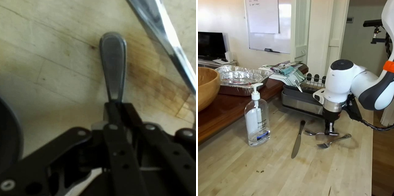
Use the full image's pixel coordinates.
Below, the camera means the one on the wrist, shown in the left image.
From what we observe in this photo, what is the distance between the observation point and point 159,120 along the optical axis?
179 millimetres

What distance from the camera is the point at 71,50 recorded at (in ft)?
0.548

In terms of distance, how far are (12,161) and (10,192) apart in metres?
0.076

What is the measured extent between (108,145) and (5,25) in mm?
125

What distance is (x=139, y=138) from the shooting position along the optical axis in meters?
0.127

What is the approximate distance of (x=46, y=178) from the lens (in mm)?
90

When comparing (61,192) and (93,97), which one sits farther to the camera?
(93,97)

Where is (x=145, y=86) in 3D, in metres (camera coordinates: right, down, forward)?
(0.035, -0.009, 0.171)

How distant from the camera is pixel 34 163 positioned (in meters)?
0.094

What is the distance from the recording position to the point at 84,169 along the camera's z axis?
0.123 m

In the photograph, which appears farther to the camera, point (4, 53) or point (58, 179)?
point (4, 53)

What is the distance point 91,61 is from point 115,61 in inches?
0.71

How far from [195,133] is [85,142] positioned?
0.192 ft

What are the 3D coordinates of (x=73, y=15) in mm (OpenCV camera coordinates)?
(-17, -59, 158)

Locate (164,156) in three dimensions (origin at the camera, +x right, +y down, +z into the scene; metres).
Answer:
(0.027, 0.024, 0.097)

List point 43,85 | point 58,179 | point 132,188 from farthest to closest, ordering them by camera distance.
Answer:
point 43,85 > point 58,179 > point 132,188

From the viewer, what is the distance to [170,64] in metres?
0.163

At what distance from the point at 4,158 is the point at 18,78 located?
65mm

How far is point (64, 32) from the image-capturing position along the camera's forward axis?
16.3cm

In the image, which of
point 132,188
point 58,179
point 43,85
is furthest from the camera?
point 43,85

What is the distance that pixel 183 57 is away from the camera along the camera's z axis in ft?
0.524

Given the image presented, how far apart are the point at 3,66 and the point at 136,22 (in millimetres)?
108

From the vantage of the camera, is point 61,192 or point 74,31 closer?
point 61,192
